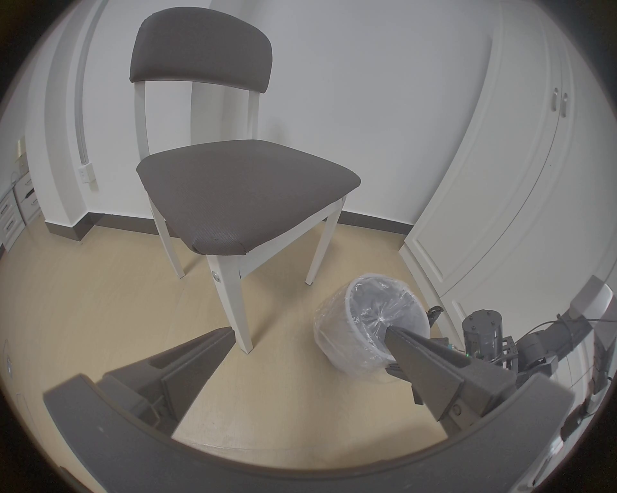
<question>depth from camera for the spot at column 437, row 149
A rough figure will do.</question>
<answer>About 72 centimeters.</answer>
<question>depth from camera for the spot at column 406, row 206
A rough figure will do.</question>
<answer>About 99 centimeters.</answer>
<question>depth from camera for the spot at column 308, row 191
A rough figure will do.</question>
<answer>About 22 centimeters.</answer>
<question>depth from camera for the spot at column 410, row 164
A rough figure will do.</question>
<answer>About 79 centimeters.</answer>
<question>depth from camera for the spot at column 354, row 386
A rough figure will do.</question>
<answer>About 39 centimeters.</answer>
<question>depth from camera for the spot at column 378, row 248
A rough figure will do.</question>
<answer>About 95 centimeters.</answer>
